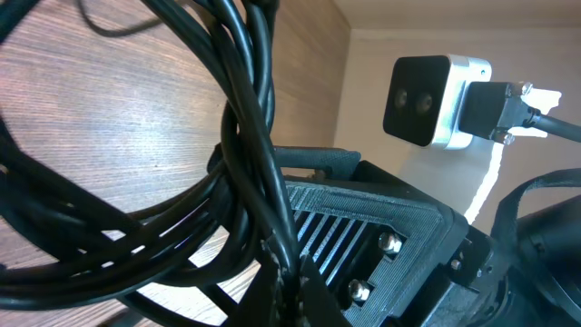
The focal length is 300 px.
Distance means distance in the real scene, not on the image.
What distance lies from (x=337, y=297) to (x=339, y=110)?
830mm

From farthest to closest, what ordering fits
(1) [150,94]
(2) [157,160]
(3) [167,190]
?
(3) [167,190] → (2) [157,160] → (1) [150,94]

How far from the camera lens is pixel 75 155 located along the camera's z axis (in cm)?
26.2

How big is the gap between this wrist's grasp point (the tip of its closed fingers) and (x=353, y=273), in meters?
0.032

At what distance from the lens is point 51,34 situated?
0.229 m

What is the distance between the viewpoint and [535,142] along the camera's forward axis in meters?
0.687

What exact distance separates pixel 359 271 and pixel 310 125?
627mm

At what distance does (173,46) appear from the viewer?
33.2 cm

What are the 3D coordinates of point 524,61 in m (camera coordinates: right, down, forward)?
(0.562, -0.248, 0.701)

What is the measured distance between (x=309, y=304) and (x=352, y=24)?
0.910 m

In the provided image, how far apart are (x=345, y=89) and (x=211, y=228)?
85.5cm

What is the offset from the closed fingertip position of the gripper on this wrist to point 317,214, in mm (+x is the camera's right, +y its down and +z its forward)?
(10, -16, 10)

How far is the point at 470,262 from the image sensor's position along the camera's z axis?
0.108m

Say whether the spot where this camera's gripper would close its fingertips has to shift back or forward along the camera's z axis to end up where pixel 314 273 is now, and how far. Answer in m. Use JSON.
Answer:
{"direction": "back", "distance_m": 0.018}

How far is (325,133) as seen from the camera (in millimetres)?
836

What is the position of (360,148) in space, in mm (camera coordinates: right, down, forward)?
(211, -48, 891)

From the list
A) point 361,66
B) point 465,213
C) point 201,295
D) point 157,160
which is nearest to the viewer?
point 465,213

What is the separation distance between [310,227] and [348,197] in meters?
0.018

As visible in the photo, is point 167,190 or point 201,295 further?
point 201,295

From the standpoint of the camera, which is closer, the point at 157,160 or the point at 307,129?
the point at 157,160

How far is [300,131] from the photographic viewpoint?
686mm

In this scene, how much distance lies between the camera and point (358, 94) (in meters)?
0.885

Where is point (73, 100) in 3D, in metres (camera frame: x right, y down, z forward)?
(-0.188, -0.055, 0.252)

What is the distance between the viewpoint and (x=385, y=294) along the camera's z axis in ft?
0.370

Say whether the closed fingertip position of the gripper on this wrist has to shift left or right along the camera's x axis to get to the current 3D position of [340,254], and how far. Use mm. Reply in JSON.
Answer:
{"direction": "right", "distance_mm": 20}

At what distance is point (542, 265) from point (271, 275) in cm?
14.9

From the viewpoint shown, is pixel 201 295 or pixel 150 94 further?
pixel 201 295
